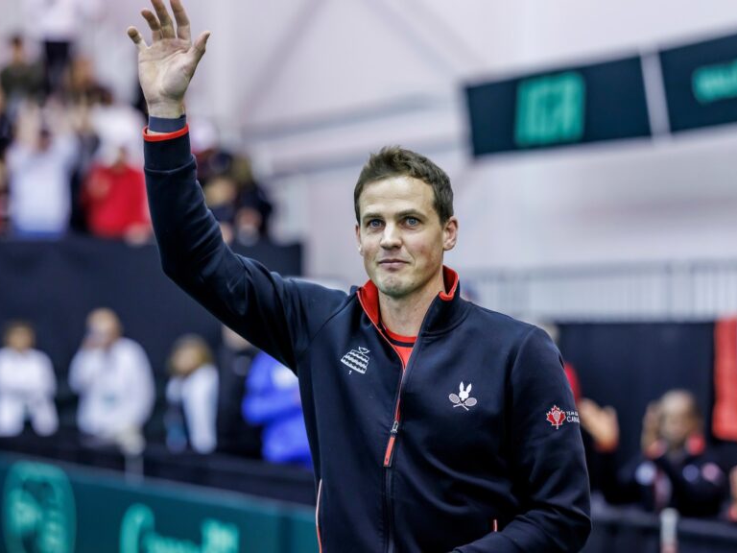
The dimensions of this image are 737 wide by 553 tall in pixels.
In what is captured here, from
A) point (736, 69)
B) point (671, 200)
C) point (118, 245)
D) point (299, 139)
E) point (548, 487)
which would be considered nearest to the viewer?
point (548, 487)

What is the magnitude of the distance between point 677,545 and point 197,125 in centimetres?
1133

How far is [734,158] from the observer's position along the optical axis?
1168cm

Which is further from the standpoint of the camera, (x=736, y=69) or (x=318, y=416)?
(x=736, y=69)

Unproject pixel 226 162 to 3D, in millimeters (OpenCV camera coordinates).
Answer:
(-1644, -1321, 15477)

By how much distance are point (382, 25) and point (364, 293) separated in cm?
1301

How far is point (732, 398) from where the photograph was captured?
10049mm

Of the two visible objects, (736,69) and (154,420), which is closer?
(736,69)

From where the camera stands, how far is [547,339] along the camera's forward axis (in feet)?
9.97

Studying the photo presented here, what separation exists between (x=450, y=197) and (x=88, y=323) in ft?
38.8

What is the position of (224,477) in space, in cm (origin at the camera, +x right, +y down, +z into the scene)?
(-102, 142, 942)

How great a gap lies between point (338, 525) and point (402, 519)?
0.55 ft

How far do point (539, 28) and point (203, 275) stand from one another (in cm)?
1129

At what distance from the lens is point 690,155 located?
12.1 m

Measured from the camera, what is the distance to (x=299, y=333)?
3208 mm

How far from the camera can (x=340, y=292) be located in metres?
3.28

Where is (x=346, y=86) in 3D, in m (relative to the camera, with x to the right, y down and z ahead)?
(-0.27, -2.33, 16.38)

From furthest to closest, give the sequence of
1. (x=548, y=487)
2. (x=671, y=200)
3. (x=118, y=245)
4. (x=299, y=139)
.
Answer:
(x=299, y=139), (x=118, y=245), (x=671, y=200), (x=548, y=487)

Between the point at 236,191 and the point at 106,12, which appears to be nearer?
the point at 236,191

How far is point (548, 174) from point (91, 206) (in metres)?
4.93

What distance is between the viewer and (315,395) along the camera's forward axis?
10.3ft

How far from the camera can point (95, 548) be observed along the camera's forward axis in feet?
30.1

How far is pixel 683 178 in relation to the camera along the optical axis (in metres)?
12.1
